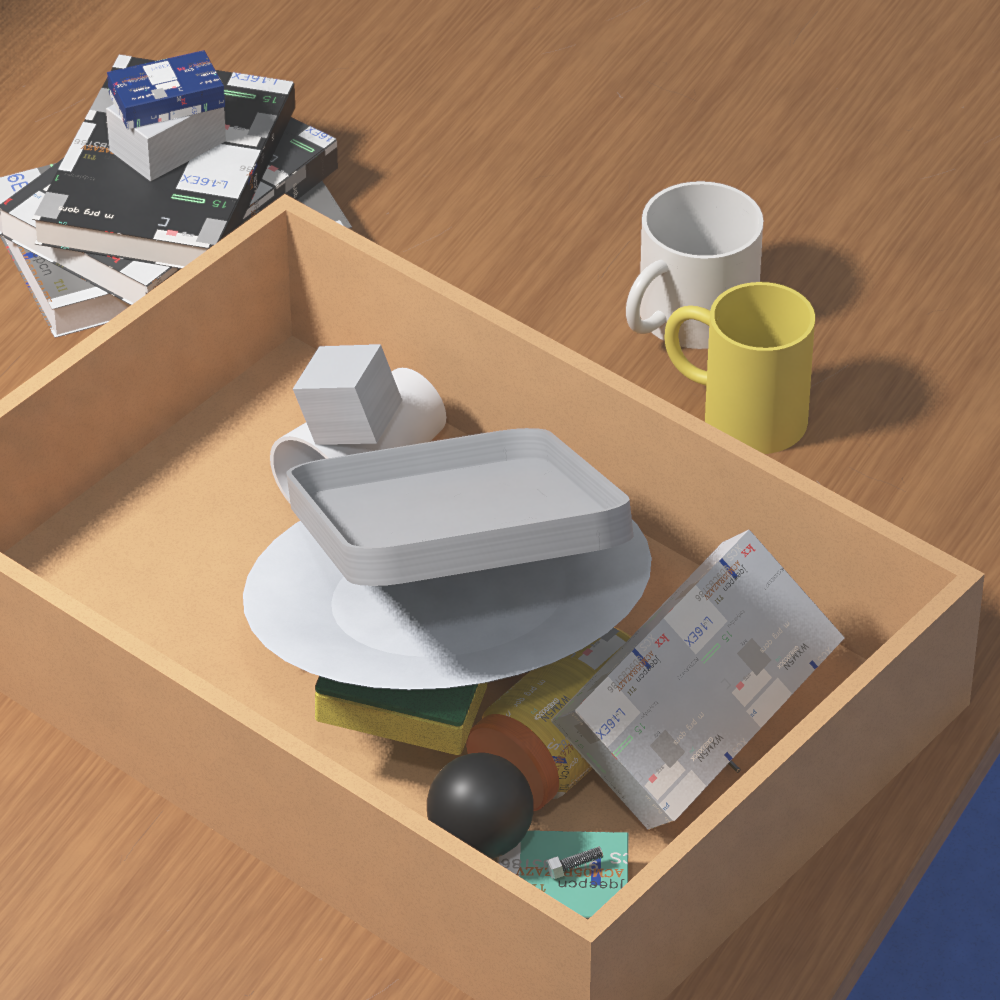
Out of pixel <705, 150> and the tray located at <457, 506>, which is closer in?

the tray located at <457, 506>

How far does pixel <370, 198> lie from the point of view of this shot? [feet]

10.0 ft

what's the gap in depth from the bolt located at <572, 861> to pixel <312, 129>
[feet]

1.7 ft

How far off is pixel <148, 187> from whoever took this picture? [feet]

9.6 ft

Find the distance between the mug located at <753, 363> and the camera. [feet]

9.1 ft

